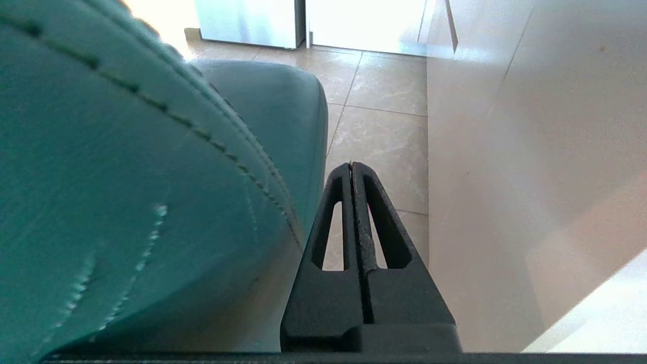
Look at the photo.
Comparing the spot at pixel (447,237) and the spot at pixel (502,102), the smaller distance from the camera belongs to the spot at pixel (502,102).
The real-world distance between the white end panel at (530,177) and the spot at pixel (323,54) is approximately 183.5 centimeters.
The camera's distance to the spot at pixel (323,54) is greater than its distance to the white end panel at (530,177) by 164.1 centimeters.
